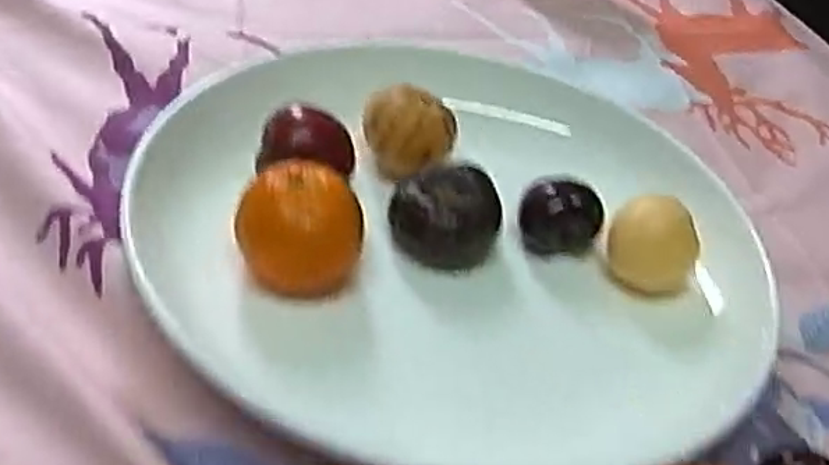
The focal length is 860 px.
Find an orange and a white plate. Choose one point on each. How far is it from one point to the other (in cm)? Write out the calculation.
Orange: pixel (298, 227), depth ≈ 29.6 cm
White plate: pixel (514, 377), depth ≈ 29.4 cm
Offset across the image ≈ 9.2 cm
Depth offset = 29.6 − 29.4 = 0.2 cm
Distance = √(offset across the image² + depth offset²) = √(9.2² + 0.2²) = 9.2 cm
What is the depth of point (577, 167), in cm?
38.8
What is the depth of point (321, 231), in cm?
29.7
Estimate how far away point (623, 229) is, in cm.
32.4
